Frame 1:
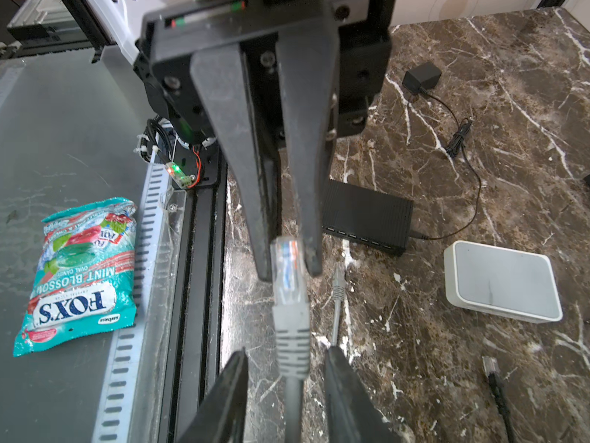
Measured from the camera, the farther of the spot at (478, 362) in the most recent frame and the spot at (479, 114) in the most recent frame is the spot at (479, 114) in the most recent frame.
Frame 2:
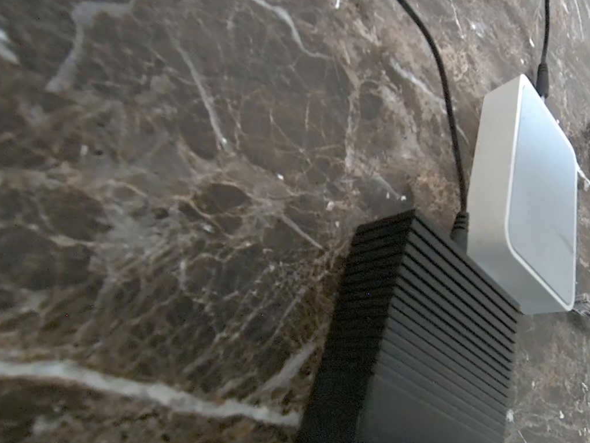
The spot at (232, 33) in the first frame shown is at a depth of 0.088 m.
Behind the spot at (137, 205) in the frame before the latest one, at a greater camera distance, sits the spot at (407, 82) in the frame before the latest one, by 0.081 m.
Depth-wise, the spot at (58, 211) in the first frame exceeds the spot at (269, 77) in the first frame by 0.260 m.
